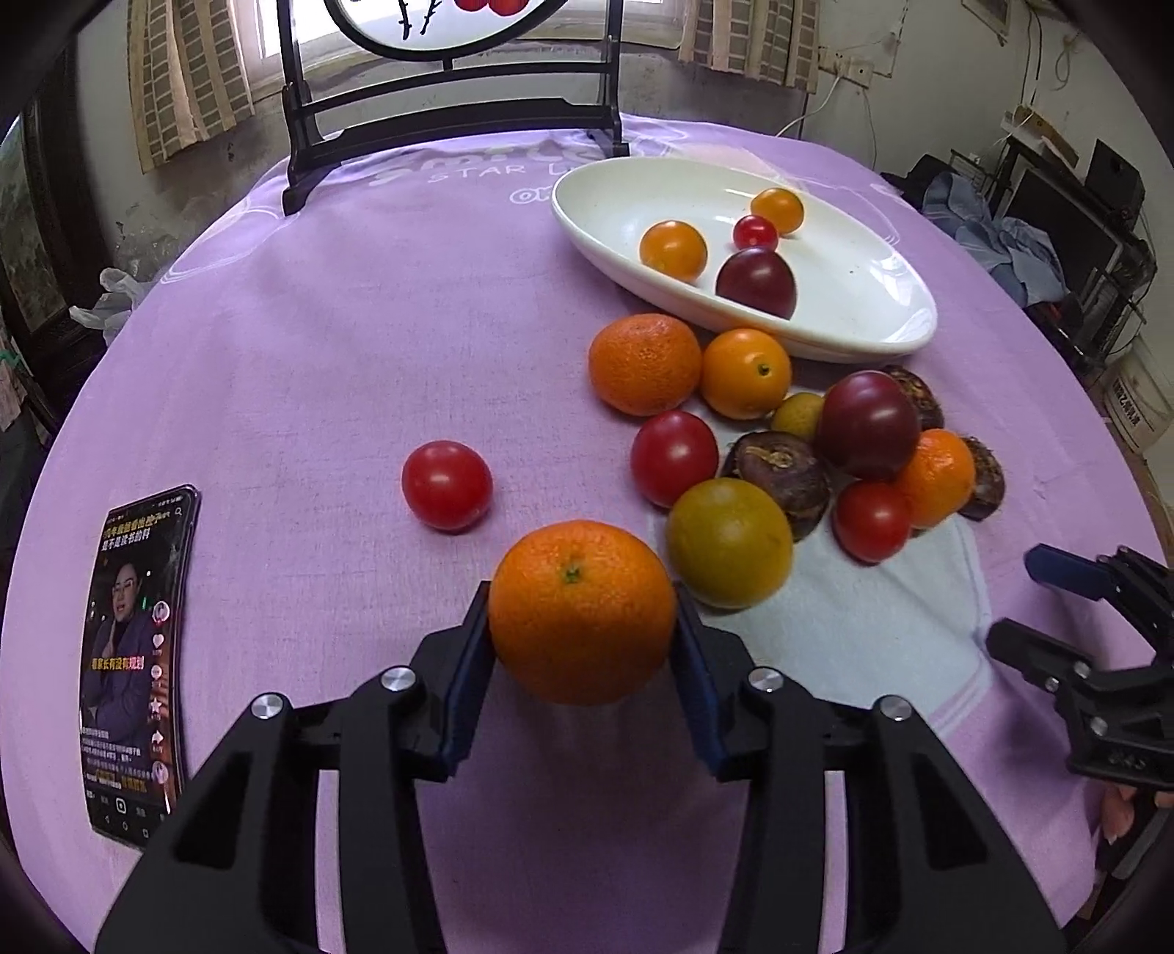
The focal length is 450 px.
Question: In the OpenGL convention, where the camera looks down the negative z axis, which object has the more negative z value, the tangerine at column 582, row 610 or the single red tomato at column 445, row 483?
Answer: the single red tomato

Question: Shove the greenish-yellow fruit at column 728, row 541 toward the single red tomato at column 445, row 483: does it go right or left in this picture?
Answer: left

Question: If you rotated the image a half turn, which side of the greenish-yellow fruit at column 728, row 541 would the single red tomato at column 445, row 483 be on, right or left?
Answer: right

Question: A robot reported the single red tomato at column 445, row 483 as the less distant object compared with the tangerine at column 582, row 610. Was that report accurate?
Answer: no

